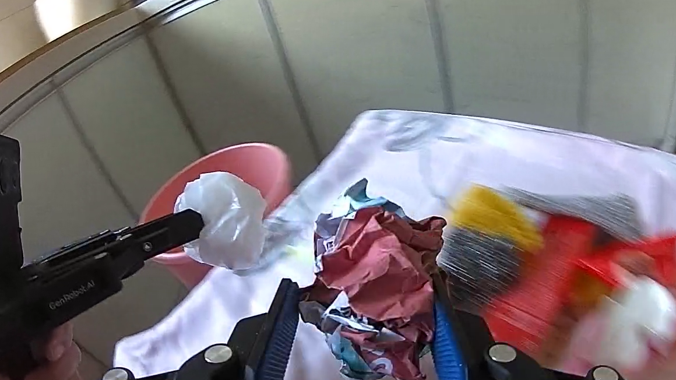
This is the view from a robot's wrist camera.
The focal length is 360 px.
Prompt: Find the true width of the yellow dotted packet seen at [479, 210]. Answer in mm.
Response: It measures about 24 mm.

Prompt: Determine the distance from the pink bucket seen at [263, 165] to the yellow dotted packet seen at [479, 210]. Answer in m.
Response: That's roughly 0.358 m.

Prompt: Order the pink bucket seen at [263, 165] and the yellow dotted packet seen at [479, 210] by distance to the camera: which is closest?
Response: The yellow dotted packet is nearer.

